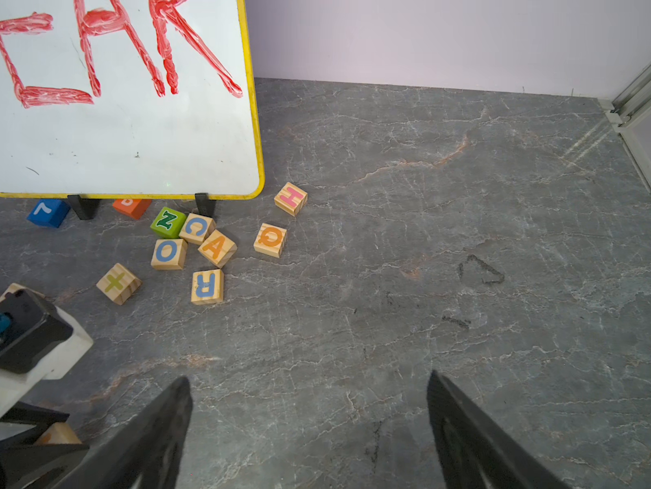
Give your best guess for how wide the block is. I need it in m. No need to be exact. 0.03 m.
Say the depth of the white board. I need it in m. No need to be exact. 0.29 m.
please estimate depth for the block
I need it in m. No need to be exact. 0.31 m.
